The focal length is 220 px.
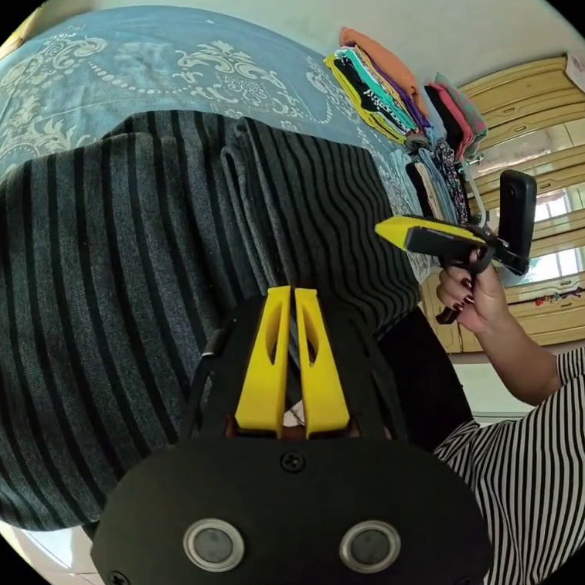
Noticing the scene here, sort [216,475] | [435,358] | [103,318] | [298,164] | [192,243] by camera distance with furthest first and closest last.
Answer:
[435,358], [298,164], [192,243], [103,318], [216,475]

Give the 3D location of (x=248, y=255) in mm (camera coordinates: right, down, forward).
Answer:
(-54, -46, 263)

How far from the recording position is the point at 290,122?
41.8cm

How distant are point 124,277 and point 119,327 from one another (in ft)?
0.164

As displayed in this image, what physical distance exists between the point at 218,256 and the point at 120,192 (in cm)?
13.9

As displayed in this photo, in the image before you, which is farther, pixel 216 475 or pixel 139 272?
pixel 139 272

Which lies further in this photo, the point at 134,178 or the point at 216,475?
the point at 134,178

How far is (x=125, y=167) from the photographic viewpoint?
0.176 m

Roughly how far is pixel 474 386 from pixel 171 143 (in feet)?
8.567

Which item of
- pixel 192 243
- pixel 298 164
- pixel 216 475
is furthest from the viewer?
pixel 298 164

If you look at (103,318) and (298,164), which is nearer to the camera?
(103,318)

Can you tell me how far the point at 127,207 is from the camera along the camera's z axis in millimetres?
185

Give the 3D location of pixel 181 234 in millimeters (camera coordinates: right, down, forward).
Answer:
(-121, -64, 217)

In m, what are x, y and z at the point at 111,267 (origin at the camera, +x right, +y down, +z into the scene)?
(-0.180, -0.026, 0.171)

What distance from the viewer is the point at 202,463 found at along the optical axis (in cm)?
4.4

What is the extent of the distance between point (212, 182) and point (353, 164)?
0.290 m

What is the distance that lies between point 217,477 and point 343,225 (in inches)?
14.50

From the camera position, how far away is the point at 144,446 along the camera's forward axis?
14.5 cm

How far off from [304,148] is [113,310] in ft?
1.150

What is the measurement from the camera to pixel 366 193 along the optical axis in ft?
1.324

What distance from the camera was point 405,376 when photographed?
45.0cm

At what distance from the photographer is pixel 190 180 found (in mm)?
225

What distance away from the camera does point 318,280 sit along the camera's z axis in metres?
0.311
